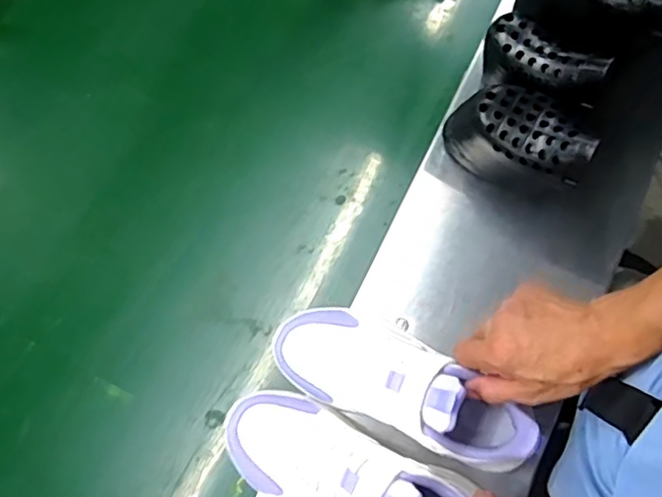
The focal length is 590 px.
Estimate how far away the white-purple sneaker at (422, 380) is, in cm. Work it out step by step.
Opposite edges: (276, 331), (539, 450)
Actual size parallel to the image plane ≈ 25.8 cm
Apparent size = sqrt((539 - 276)^2 + (450 - 331)^2) = 289 px
Depth = focal length * actual size / apparent size = 590 * 25.8 / 289 = 52.7 cm
